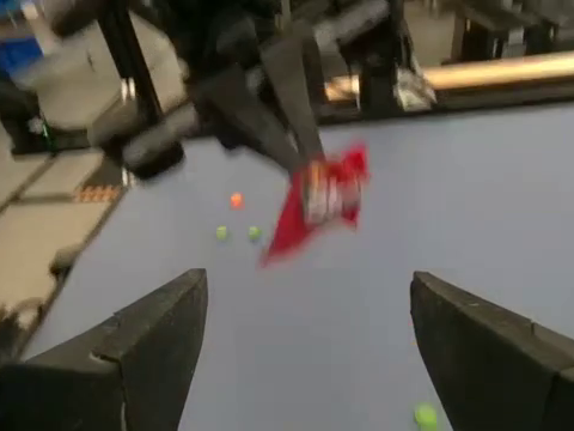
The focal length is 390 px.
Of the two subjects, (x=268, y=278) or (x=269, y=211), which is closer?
(x=268, y=278)

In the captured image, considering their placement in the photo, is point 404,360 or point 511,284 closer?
point 404,360

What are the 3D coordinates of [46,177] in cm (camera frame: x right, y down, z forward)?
(-155.7, -24.2, 244.0)

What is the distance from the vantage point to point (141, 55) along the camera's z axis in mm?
564

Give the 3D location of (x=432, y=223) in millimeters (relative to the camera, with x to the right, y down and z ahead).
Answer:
(147, 8, 396)

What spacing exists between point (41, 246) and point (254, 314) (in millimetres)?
1937

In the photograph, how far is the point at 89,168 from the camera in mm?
2441

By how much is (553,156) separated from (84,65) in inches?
178.54

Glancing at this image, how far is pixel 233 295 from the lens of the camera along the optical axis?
1.184ft

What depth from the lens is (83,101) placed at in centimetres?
323.3

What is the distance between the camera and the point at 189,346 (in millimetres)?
87

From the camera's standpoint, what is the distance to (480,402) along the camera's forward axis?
7.7cm

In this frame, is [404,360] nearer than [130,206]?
Yes

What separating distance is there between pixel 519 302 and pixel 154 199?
0.42 m

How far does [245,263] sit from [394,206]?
0.565 feet

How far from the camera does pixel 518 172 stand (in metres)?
0.44

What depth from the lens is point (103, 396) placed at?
52 mm

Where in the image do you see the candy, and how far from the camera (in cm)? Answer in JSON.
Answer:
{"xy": [324, 198], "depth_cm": 18.1}
